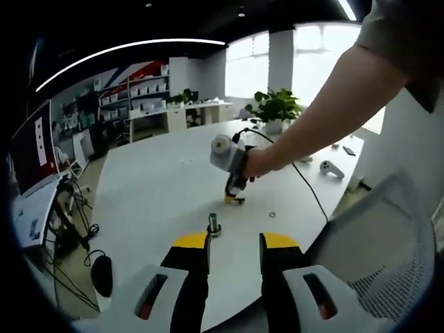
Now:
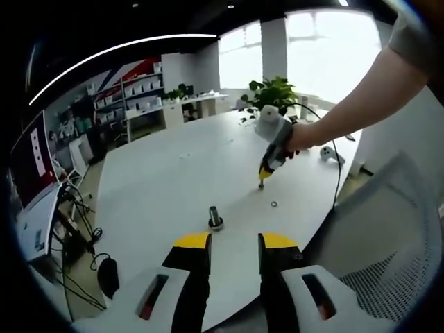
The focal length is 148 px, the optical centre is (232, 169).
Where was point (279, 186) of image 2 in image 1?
[277, 198]
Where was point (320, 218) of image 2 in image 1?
[316, 230]
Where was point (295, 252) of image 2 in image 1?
on the gripper
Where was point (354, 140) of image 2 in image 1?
[354, 155]
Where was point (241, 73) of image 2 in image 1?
[247, 82]
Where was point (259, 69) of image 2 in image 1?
[265, 80]
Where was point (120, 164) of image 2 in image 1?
[121, 163]
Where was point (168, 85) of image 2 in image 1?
[173, 89]
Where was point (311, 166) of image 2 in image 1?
[310, 179]
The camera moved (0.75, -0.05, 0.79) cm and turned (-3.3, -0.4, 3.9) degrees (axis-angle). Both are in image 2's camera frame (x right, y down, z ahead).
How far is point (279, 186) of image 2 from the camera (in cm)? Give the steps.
In image 1: (277, 198)
Lens distortion: small
With the camera's turn undone = (277, 198) rotated by (3.3, 0.4, -3.9) degrees = (279, 186)
Shift in x = 279 - 279 = 0 px, too small to triangulate
Depth by eye: about 44.5 cm
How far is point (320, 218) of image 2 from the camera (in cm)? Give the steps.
In image 1: (316, 230)
Lens distortion: too large to triangulate
Depth by eye: about 32.5 cm
